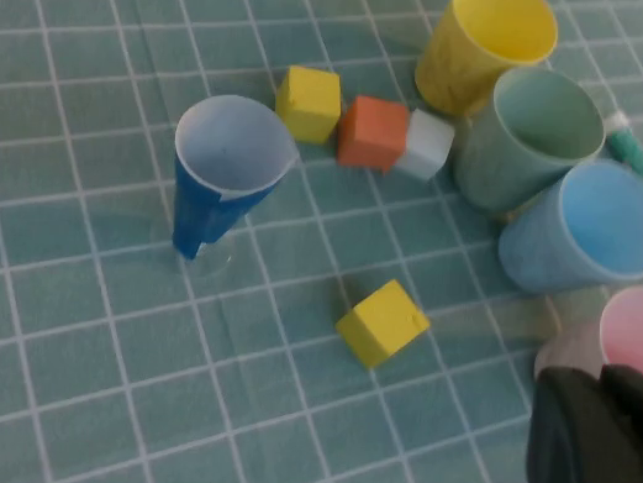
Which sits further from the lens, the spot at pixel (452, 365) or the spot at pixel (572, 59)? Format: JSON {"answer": "spot at pixel (572, 59)"}
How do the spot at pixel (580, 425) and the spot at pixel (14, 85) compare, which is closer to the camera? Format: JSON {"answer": "spot at pixel (580, 425)"}
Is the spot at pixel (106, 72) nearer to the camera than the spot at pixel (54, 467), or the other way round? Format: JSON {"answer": "spot at pixel (54, 467)"}
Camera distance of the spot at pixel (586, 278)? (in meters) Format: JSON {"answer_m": 0.458}
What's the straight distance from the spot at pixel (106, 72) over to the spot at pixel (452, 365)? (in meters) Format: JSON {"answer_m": 0.296}
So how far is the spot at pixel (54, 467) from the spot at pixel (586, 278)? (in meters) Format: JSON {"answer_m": 0.319}
